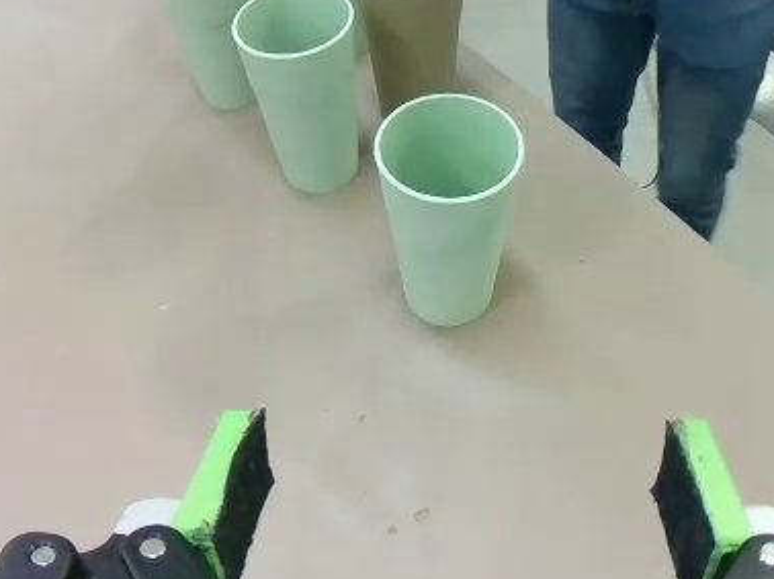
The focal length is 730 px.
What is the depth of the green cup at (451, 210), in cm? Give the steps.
Actual size ~ 7.2 cm
Endpoints: (388, 210), (508, 210)
Apparent size = 508 - 388 = 120 px
Depth = focal length * actual size / apparent size = 730 * 7.2 / 120 = 43.8 cm
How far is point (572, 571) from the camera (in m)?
0.424
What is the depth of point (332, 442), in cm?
48.6
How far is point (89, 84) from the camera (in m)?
0.725
